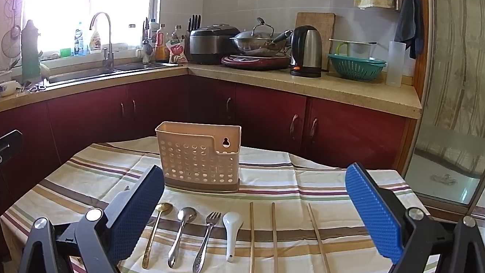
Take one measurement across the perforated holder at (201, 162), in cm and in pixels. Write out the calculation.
Real size ≈ 16.0 cm
Edge pixels: (195, 191), (198, 123)
Size in pixels = √((198 − 195)² + (191 − 123)²) = 68 px
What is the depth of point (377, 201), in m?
0.08
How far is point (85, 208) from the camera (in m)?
0.35
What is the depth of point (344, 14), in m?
1.17
